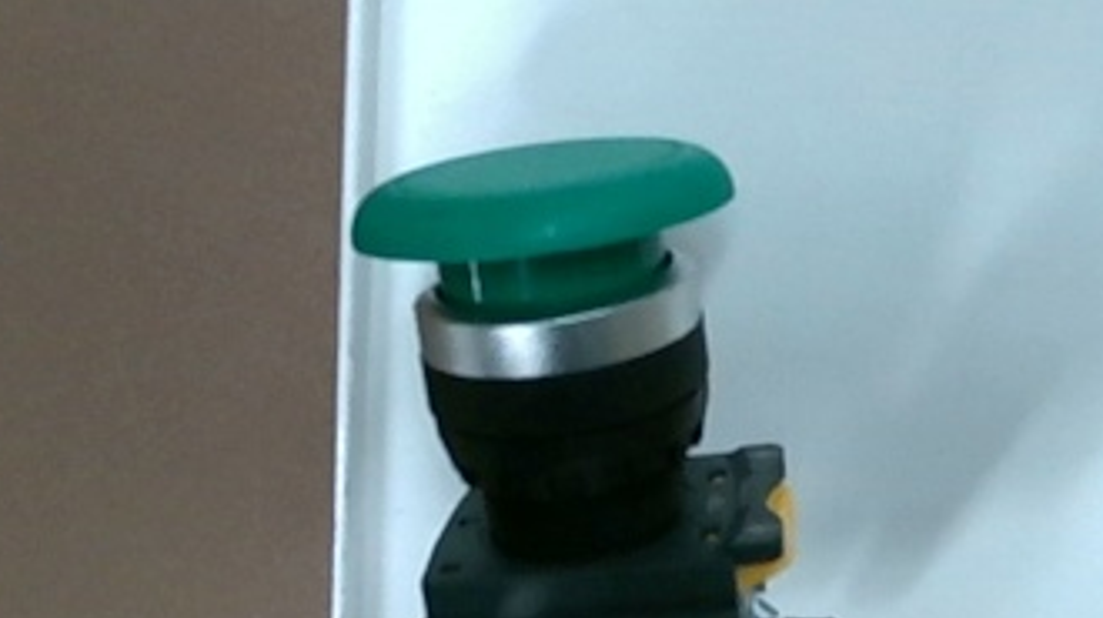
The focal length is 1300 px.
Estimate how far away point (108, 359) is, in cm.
25.4
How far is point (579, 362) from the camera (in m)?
0.12
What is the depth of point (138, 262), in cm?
25.0
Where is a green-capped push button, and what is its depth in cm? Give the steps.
Pixel: (539, 228)
Endpoints: (371, 255), (718, 205)
Size in pixels = √((718 − 371)² + (255 − 205)²) = 351 px
Physical size ≈ 3.5 cm
Depth = focal length × physical size ÷ size in pixels = 1300 × 3.5 ÷ 351 = 13.0 cm
